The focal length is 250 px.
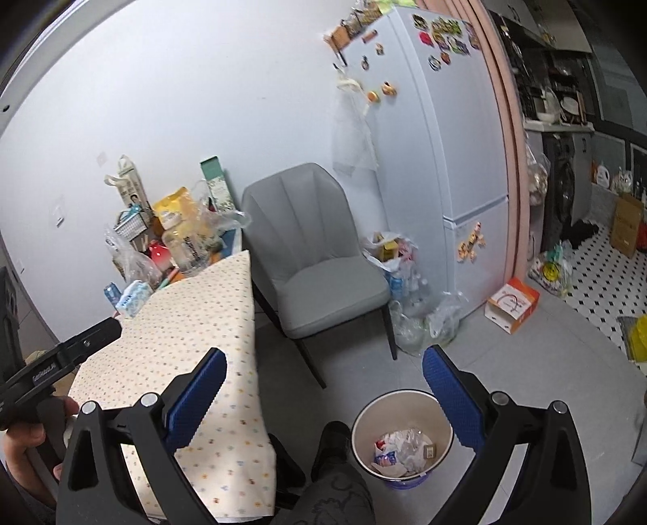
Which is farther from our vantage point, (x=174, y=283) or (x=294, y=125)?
(x=294, y=125)

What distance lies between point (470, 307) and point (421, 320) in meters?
0.30

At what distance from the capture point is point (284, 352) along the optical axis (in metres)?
1.36

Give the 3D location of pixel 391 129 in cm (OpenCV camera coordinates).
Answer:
(28.3, -61.9, 88.3)

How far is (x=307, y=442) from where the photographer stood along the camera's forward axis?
0.88 metres

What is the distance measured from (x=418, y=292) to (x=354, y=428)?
0.82 metres

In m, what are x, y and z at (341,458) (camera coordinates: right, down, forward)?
(0.061, 0.638, 0.701)

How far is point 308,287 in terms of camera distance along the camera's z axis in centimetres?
103.7

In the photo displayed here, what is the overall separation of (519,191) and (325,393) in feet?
4.38

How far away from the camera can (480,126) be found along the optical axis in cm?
69.7

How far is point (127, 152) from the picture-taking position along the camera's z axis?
0.82 meters

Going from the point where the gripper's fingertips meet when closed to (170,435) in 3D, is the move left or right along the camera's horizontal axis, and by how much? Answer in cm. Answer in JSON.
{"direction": "left", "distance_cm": 5.1}

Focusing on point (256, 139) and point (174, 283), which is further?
point (256, 139)

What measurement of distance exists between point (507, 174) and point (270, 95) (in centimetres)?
116.9

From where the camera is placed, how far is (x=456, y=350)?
3.344ft

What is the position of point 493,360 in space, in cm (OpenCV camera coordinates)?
(76.8, 38.0, 88.8)

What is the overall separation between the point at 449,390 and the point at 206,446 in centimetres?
31.2

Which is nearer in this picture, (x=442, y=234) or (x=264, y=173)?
(x=442, y=234)

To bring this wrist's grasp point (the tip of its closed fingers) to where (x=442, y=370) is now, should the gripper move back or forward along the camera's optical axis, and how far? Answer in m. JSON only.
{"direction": "back", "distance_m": 0.036}

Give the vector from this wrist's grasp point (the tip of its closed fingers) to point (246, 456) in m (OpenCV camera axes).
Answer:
(-0.097, 0.185, 0.107)

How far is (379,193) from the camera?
1.30 m

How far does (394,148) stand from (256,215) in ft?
2.23

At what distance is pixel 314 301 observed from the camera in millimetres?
950

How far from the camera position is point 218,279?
2.158 ft

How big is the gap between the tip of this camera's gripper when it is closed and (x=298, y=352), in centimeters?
126.5
